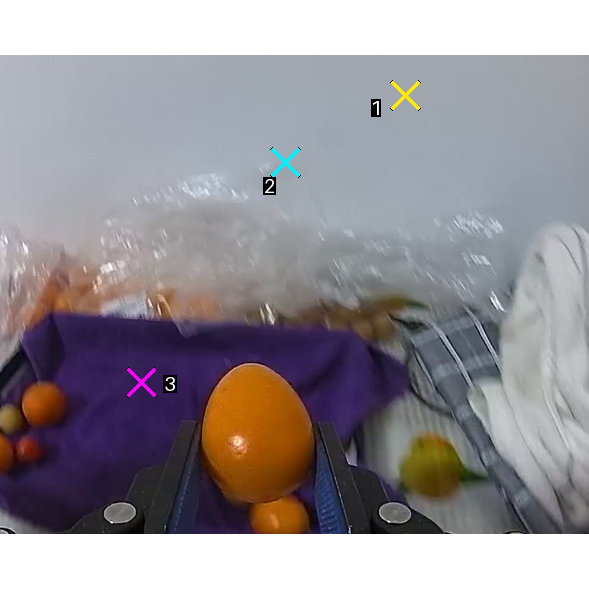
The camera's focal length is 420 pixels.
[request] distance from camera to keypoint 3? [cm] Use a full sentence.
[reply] Relative to the camera, keypoint 3 sits at a depth of 35.6 cm.
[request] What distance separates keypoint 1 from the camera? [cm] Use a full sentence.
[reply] From the lens, keypoint 1 is about 39.0 cm away.
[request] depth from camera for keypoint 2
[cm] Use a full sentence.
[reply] The camera depth at keypoint 2 is 35.4 cm.
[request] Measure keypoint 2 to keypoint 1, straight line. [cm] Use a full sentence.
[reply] distance from keypoint 2 to keypoint 1 is roughly 15.8 cm
